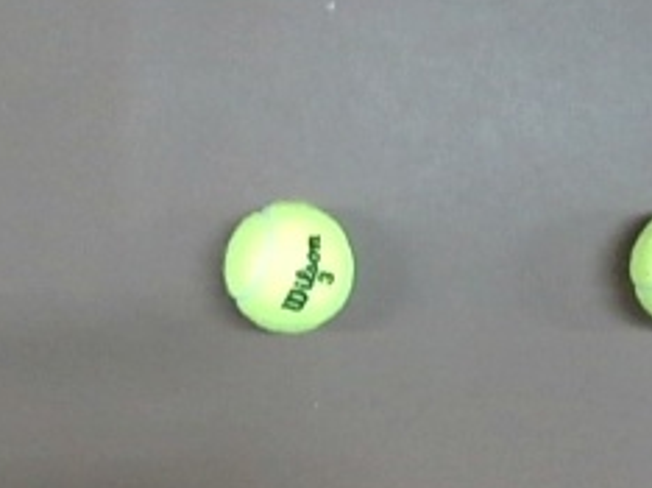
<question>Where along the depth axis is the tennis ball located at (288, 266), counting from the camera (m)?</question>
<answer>Looks like 0.534 metres.</answer>
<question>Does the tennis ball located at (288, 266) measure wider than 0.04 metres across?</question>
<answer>yes</answer>
